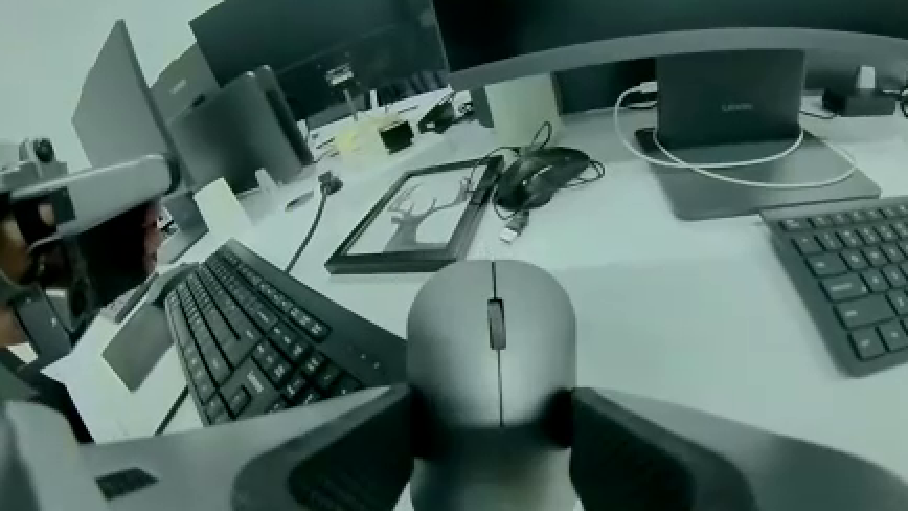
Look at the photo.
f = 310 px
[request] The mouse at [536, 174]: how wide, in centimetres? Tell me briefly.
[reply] For the mouse at [536, 174], the width is 5.5 cm.
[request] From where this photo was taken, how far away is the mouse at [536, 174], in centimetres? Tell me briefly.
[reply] The estimated depth of the mouse at [536, 174] from the camera is 30.6 cm.
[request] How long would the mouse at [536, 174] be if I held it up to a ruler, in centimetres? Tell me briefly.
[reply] At full length, the mouse at [536, 174] measures close to 9.8 cm.
